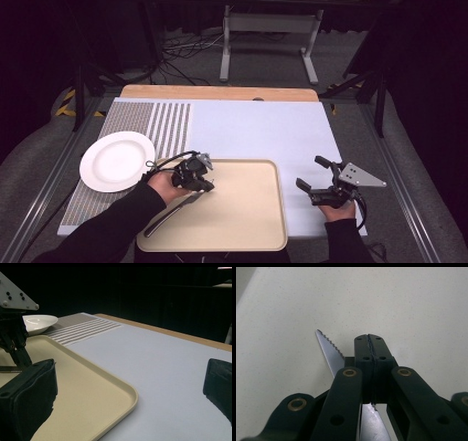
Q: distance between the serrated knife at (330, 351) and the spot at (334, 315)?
It comes to 2.8 centimeters.
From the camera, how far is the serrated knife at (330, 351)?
Around 11.6 centimeters.
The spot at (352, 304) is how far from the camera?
12.4 centimeters.
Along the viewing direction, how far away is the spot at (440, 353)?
That's 12.8 centimeters.
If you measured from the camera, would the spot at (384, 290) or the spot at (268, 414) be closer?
The spot at (268, 414) is nearer.
